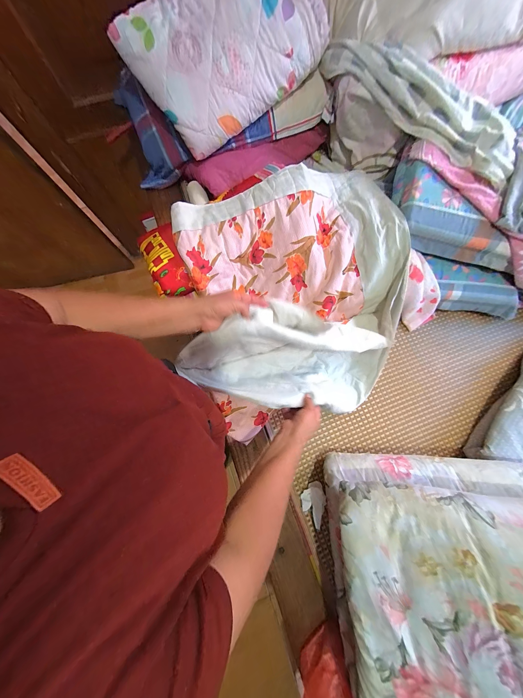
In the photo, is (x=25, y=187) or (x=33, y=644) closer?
(x=33, y=644)

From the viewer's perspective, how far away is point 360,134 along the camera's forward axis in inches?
26.71

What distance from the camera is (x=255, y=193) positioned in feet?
1.858

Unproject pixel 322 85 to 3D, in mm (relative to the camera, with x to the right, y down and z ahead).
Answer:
(178, -774, 665)

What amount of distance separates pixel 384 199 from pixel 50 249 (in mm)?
1439

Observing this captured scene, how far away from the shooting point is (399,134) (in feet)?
2.003

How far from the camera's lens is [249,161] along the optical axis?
69.2cm

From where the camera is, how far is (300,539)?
1.893 feet

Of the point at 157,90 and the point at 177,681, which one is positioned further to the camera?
the point at 157,90

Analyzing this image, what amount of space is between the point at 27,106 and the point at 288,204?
2.839ft

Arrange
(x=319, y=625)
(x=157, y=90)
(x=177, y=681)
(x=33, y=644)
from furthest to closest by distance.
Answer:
(x=157, y=90) > (x=319, y=625) > (x=177, y=681) > (x=33, y=644)

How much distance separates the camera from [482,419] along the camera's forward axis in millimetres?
611

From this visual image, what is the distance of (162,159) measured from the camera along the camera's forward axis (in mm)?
698

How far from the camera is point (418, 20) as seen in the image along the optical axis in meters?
0.516

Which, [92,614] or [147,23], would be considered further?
[147,23]

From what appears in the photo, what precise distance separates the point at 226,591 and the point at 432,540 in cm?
34.7

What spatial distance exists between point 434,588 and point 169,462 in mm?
460

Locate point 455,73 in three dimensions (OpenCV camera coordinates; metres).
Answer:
(0.477, -0.675, 0.555)

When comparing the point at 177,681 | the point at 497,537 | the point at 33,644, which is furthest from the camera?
the point at 497,537

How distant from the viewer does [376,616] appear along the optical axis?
14.37 inches

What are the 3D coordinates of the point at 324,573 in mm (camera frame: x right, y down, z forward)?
(151, 536, 541)

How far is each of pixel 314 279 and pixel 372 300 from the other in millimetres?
177

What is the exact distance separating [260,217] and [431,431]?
720mm
